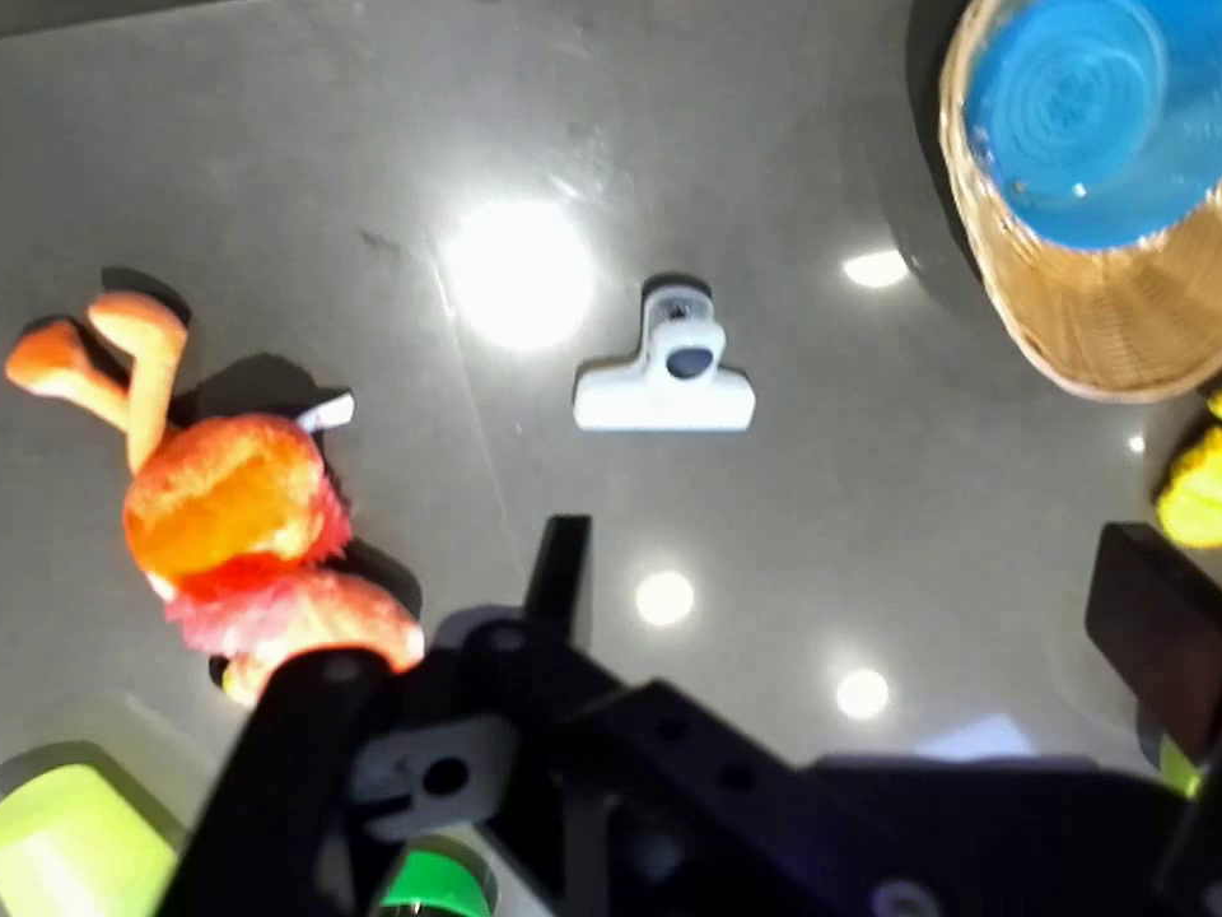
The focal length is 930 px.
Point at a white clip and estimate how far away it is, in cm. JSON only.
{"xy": [665, 390], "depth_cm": 43.7}
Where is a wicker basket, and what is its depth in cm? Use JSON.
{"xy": [1144, 330], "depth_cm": 46.0}
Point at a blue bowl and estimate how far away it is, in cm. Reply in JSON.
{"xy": [1083, 113], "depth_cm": 43.0}
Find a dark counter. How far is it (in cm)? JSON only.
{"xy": [829, 484], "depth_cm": 50.7}
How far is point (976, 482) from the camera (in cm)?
52.6
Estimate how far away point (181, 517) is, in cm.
37.9
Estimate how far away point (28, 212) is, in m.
0.375
